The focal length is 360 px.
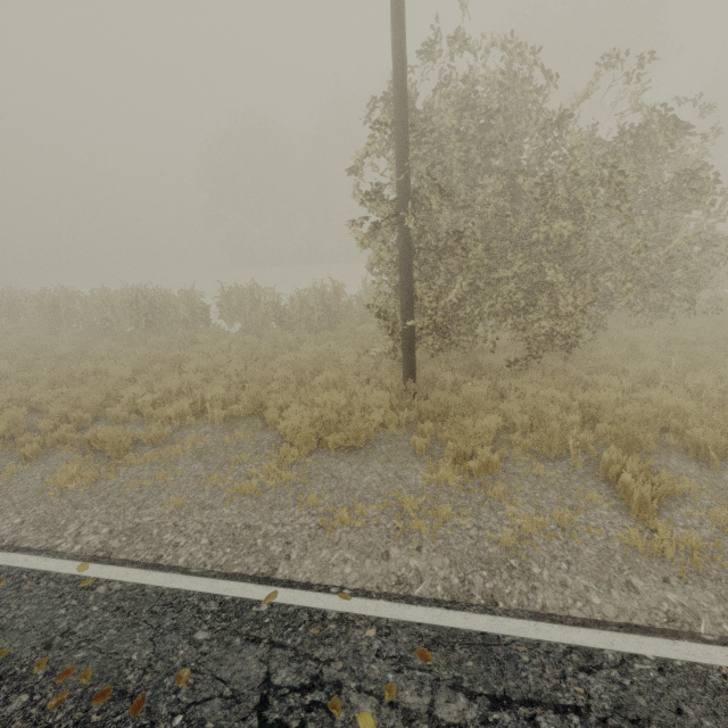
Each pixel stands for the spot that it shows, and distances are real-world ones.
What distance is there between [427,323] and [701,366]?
591 cm

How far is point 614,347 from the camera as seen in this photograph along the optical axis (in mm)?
8727

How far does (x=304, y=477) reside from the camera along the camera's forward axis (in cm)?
550

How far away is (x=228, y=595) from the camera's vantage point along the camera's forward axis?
376cm

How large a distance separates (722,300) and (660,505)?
1154cm

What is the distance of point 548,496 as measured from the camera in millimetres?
4934

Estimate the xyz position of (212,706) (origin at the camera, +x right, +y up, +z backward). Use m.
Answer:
(-1.18, -2.67, -2.84)

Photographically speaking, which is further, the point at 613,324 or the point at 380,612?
the point at 613,324

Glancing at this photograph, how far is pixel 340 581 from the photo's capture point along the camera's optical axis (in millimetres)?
3930

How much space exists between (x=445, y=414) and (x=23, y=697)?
250 inches

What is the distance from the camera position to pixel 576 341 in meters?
7.34

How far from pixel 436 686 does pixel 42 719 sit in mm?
3080

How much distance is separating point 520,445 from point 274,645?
4.50 meters

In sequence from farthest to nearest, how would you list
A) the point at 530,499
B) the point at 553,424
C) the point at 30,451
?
the point at 30,451 > the point at 553,424 > the point at 530,499

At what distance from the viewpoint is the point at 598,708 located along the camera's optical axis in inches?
105

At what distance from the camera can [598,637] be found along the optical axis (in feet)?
10.3

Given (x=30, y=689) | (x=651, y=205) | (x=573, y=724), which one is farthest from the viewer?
(x=651, y=205)

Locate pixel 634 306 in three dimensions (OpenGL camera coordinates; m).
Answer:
(6.54, 1.39, -8.81)

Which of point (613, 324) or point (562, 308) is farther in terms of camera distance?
point (613, 324)

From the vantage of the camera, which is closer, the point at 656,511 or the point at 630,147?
the point at 656,511

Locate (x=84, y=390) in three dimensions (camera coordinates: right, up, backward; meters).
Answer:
(-6.81, -0.65, -8.88)

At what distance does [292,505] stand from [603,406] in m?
5.75

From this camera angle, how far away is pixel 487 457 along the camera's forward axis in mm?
5387
